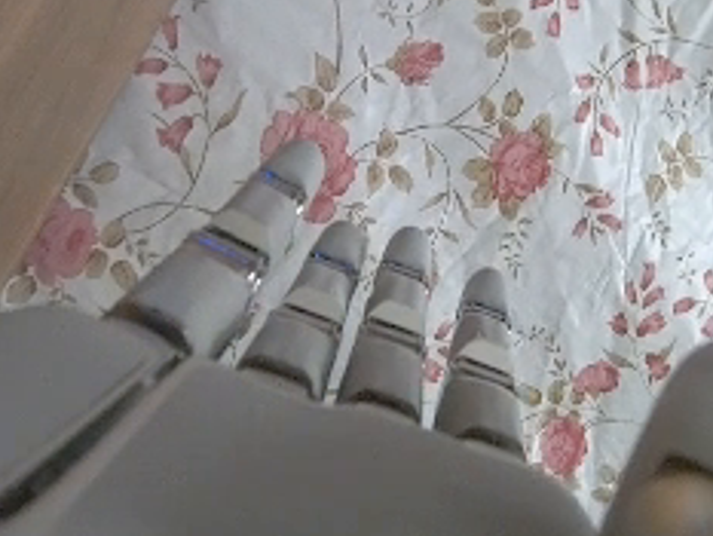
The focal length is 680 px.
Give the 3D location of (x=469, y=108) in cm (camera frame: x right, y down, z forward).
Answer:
(9.8, -12.4, 56.2)

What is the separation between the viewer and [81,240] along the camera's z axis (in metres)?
0.56

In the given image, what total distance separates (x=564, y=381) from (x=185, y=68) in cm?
39.7

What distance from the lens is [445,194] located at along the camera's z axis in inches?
22.41

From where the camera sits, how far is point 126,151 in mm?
549

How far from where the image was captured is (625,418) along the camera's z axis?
0.60m

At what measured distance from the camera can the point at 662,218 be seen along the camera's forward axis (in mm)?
578

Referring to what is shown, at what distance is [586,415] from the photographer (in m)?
0.60

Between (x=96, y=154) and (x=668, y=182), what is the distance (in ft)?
1.56

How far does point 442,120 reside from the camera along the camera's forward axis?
0.56 metres

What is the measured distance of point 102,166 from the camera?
550mm

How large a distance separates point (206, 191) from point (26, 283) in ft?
0.49

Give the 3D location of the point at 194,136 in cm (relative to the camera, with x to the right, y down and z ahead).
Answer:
(-12.2, -9.5, 54.8)

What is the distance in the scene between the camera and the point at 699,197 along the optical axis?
580 mm

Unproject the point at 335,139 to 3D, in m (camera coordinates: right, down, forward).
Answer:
(-0.014, -0.096, 0.555)
